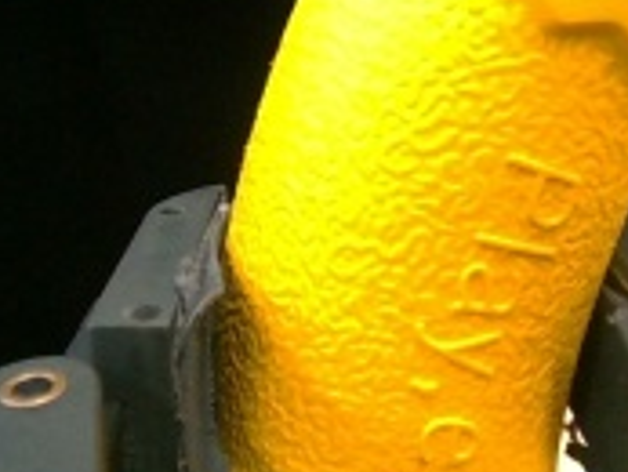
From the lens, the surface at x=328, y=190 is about 7.3 centimeters away.
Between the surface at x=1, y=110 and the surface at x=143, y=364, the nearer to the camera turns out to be the surface at x=143, y=364.
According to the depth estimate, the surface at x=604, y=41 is 6.5 centimeters from the camera.
